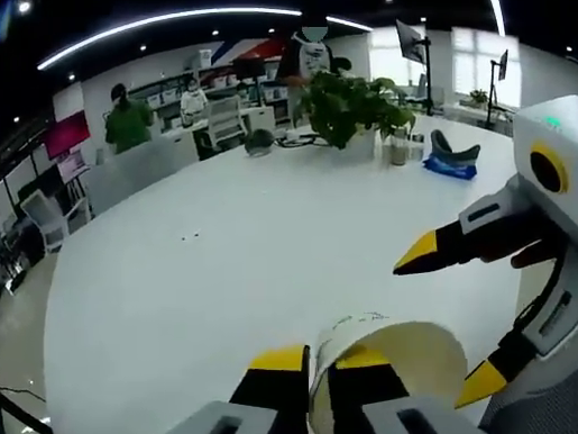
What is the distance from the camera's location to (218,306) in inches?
13.18

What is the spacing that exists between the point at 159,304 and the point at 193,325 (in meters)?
0.094

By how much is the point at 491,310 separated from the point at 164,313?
1.677 feet

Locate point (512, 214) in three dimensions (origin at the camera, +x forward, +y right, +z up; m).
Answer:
(0.104, 0.145, 0.005)

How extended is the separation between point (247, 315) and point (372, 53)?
6257mm

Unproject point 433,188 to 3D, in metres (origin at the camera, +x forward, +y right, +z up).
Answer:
(0.544, 0.381, 0.082)

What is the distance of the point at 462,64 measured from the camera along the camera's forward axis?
3149 mm

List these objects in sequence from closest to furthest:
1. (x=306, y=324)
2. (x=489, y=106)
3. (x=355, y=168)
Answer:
1. (x=306, y=324)
2. (x=355, y=168)
3. (x=489, y=106)

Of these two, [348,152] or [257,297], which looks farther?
[348,152]

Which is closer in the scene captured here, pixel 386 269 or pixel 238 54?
pixel 386 269

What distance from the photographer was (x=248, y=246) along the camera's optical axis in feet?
1.476

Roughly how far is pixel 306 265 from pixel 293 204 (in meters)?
0.214

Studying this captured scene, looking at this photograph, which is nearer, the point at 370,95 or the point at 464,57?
the point at 370,95

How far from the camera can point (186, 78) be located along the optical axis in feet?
13.887

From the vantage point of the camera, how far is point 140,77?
3.561m

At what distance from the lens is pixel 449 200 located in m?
0.484

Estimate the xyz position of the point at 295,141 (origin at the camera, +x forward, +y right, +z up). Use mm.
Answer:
(1040, 26, 343)

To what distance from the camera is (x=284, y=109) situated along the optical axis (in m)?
4.918

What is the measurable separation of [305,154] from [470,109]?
10.803 feet

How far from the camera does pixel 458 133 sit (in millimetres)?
1066

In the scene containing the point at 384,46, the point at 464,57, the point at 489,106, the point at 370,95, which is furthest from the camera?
the point at 384,46

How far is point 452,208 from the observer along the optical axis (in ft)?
1.489

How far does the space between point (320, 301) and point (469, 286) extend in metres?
0.238
